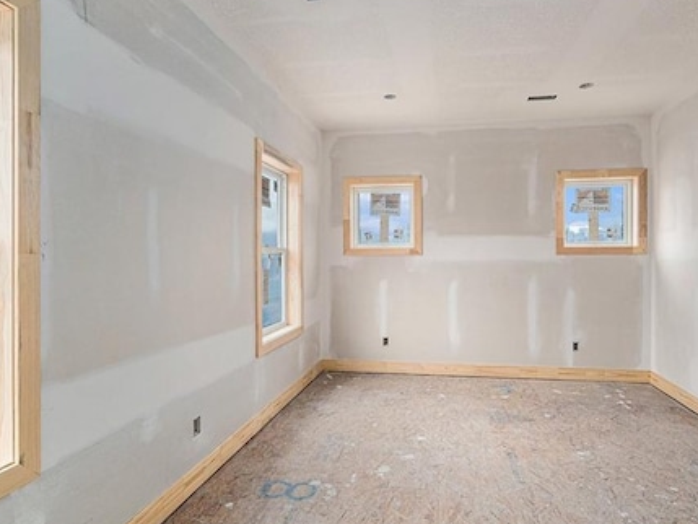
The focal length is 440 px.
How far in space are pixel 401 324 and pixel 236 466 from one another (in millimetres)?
2524

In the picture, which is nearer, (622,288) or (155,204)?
(155,204)

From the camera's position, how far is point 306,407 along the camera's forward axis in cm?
390

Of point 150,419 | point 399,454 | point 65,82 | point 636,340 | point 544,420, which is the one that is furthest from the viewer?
point 636,340

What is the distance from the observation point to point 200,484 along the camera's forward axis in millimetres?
2616

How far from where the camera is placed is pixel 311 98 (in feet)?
13.0

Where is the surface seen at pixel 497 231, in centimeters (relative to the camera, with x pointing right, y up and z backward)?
(163, 34, -469)

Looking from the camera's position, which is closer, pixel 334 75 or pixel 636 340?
pixel 334 75

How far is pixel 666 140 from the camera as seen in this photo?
13.1ft

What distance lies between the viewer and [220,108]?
9.07 feet

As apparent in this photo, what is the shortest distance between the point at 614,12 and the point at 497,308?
9.97ft

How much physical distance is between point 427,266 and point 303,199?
156cm

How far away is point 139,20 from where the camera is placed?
206cm

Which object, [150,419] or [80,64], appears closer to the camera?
[80,64]

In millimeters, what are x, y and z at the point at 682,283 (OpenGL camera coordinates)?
(3007, -194, -3764)

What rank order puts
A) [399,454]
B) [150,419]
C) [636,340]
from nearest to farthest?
[150,419], [399,454], [636,340]

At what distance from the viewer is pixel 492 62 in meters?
3.10

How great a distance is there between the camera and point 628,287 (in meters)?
4.42

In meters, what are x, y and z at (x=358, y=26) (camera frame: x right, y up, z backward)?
(0.07, 1.45, -2.64)

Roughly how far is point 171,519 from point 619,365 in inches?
169

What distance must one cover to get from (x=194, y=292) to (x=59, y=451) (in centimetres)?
100

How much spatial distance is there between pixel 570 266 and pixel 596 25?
263 cm

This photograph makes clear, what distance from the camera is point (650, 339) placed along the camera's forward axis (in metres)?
4.40
